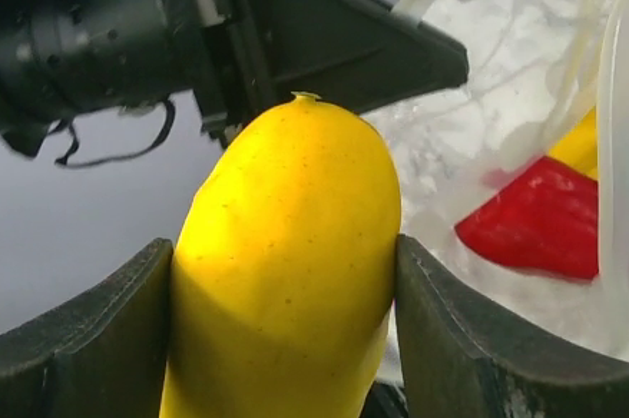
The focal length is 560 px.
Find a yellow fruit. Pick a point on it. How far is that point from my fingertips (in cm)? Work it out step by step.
Where the fingertips would meet: at (288, 252), depth ≈ 14.9 cm
Yellow fruit: at (281, 332), depth ≈ 11.8 cm
Forward = object depth - fingertip depth = 11.8 - 14.9 = -3.1 cm
Right of the fingertips ≈ 0.0 cm
Down from the fingertips ≈ 1.3 cm
Total distance = sqrt(forward^2 + right^2 + down^2) = sqrt((-3.1)^2 + 0.0^2 + 1.3^2) = 3.4 cm
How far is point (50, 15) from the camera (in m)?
0.20
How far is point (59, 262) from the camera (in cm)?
66.6
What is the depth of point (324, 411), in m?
0.13
